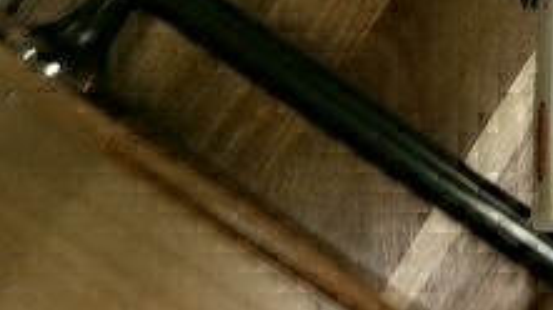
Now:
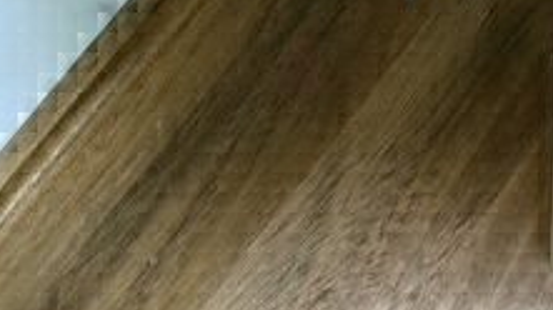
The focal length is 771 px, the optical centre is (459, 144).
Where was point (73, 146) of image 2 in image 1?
out of view
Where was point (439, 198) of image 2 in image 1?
out of view
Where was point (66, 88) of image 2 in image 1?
out of view
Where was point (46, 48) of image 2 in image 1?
out of view
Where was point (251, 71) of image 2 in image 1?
out of view
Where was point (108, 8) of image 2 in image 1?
out of view
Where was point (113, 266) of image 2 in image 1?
out of view
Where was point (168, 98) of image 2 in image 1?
out of view
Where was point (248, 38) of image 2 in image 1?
out of view
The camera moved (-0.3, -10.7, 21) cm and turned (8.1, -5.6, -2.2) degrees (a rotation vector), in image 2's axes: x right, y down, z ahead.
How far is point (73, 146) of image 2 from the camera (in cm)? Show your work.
Match in image 1: out of view, so can't triangulate
Depth ≈ 19.9 cm
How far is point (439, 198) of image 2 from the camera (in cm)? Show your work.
Match in image 1: out of view, so can't triangulate
Depth ≈ 19.5 cm
